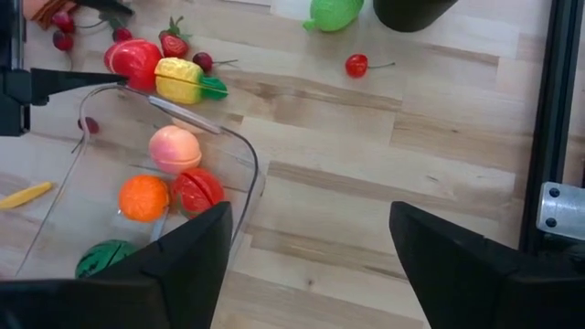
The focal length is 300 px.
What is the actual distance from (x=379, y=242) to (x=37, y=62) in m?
0.483

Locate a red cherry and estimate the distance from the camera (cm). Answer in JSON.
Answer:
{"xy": [356, 65], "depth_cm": 33.3}

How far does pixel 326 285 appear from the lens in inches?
12.66

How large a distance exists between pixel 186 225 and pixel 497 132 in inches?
14.29

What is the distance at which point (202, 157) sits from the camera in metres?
0.350

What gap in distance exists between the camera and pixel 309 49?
1.177 feet

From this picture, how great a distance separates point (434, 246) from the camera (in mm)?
81

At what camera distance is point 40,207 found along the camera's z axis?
1.167 ft

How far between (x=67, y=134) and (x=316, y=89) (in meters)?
0.313

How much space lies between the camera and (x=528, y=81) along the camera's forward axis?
0.335m

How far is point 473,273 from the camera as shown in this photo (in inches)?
2.66

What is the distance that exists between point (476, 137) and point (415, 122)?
69mm

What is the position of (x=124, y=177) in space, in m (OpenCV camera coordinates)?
(-0.198, 0.017, 0.353)

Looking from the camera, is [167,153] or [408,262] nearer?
[408,262]

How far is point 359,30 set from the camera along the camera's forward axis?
35.7cm

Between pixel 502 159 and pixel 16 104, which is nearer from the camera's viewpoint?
pixel 16 104

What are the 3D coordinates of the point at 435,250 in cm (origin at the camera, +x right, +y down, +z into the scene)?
(4.0, 2.4, 8.1)

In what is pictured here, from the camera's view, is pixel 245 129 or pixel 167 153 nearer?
pixel 167 153
